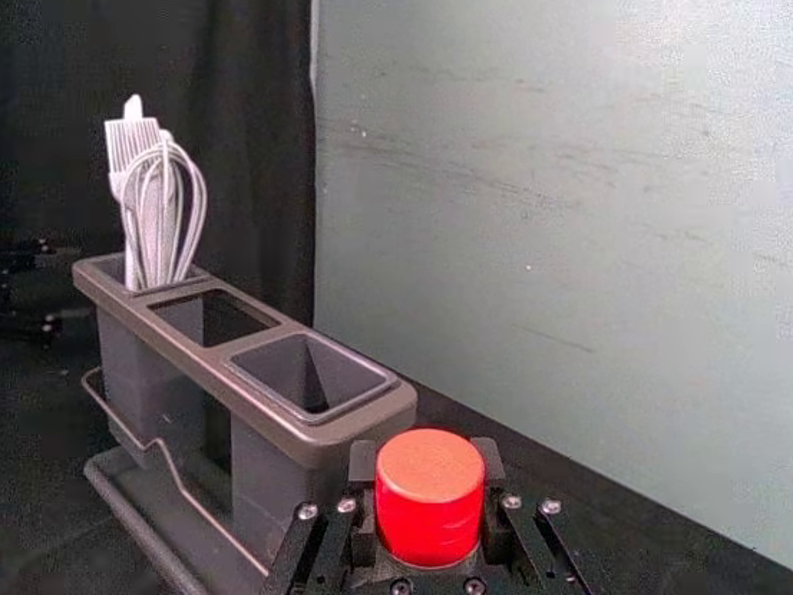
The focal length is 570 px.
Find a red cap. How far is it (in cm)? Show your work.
Location: (429, 469)
Edge pixels: (376, 498), (482, 498)
Size in pixels = 482 - 376 = 106 px
Actual size ≈ 2.4 cm
Depth = focal length * actual size / size in pixels = 570 * 2.4 / 106 = 12.9 cm
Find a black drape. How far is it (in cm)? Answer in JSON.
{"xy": [68, 10], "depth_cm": 76.7}
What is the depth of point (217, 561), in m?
0.325
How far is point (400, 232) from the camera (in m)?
0.917
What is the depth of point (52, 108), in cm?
79.9
